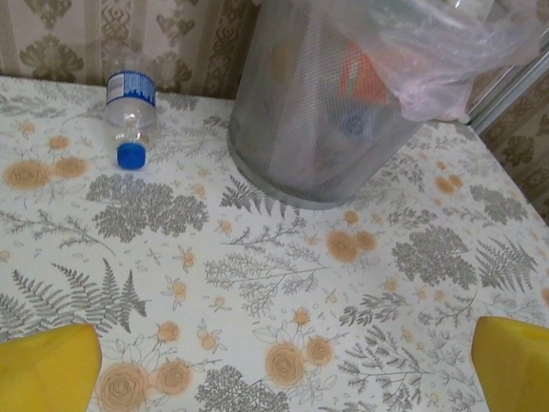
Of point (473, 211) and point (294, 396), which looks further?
point (473, 211)

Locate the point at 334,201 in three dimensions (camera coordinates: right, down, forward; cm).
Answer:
(8.1, -0.7, 50.1)

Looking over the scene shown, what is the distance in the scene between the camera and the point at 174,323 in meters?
0.348

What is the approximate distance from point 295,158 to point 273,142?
31 millimetres

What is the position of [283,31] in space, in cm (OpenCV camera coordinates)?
(0.8, -16.6, 35.0)

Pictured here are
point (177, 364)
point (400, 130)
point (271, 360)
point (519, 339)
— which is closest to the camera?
point (519, 339)

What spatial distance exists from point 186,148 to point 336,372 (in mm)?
319

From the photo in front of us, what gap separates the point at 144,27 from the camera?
46.2 cm

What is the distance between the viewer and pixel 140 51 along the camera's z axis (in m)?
0.476

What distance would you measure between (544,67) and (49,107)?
2.893 ft

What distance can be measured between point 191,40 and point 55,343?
19.33 inches

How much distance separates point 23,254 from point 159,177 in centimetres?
16.0

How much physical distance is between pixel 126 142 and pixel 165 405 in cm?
27.1

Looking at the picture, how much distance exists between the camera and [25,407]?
0.071 meters

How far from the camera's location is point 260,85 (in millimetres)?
408

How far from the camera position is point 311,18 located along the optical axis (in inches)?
12.36

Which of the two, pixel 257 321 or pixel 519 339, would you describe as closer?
pixel 519 339

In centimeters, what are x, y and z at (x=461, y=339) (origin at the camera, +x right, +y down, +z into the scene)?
(23.3, 16.5, 45.7)

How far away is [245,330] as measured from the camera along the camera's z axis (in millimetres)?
368

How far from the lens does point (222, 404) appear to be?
32.1 centimetres

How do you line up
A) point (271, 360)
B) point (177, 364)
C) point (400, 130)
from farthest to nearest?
point (400, 130)
point (271, 360)
point (177, 364)

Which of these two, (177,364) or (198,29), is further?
(198,29)

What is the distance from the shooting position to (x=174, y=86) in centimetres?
54.6
